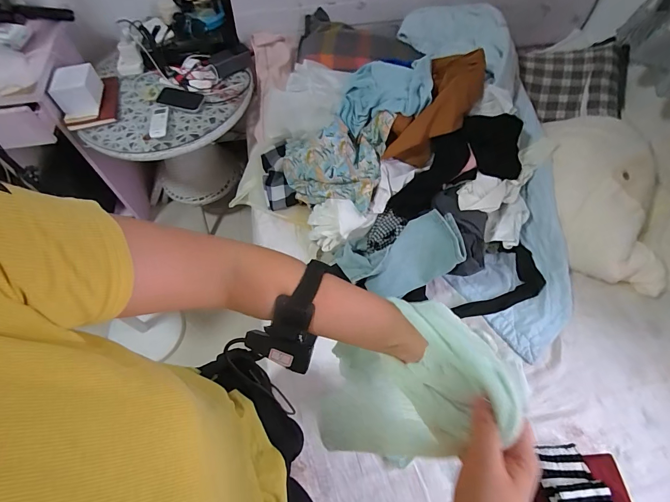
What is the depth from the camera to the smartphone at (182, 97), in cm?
113.2
